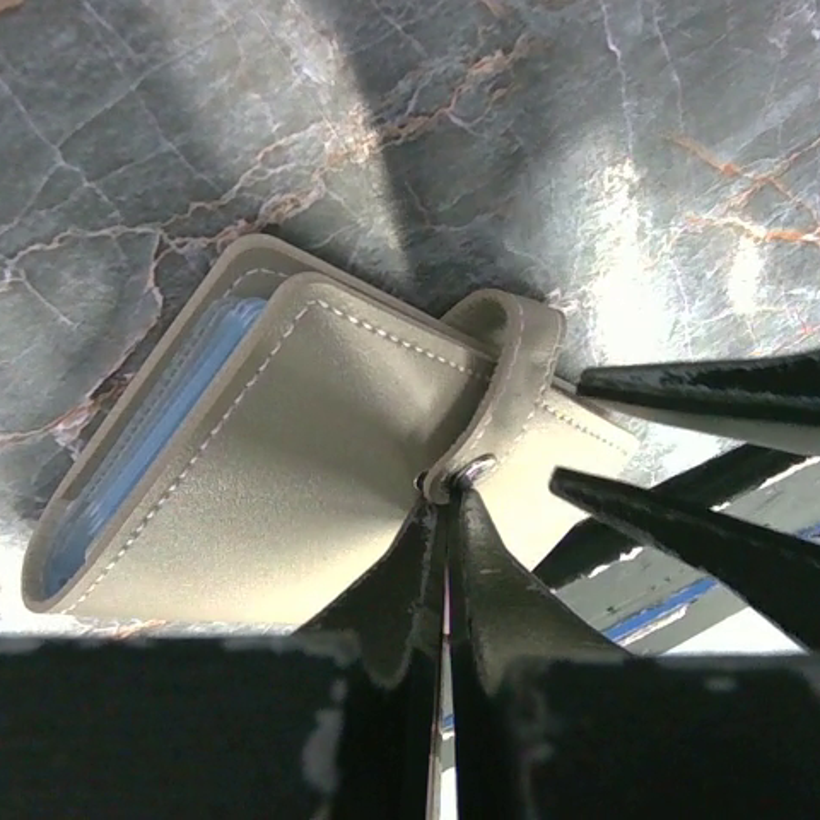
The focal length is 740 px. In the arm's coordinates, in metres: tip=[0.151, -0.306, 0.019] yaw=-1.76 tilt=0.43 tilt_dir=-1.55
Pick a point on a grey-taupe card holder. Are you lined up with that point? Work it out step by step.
Grey-taupe card holder: pixel (311, 400)
Spot straight below the gripper: (418, 451)
Error right in the image ~ -0.022 m
Error up in the image ~ 0.037 m
Image right, in the arm's axes = (cos(yaw), sin(yaw)) = (cos(-1.76), sin(-1.76)) = (-0.188, -0.982)
Image up, in the arm's axes = (-sin(yaw), cos(yaw)) = (0.982, -0.188)
Move = error right * image right + error up * image up = -0.022 * (-0.188, -0.982) + 0.037 * (0.982, -0.188) = (0.040, 0.015) m
Goal = tip + move = (0.151, -0.306) + (0.040, 0.015) = (0.191, -0.291) m
Length of the move = sqrt(0.040**2 + 0.015**2) = 0.043 m
Lined up (within 0.02 m)? 0.043 >= 0.02, so no
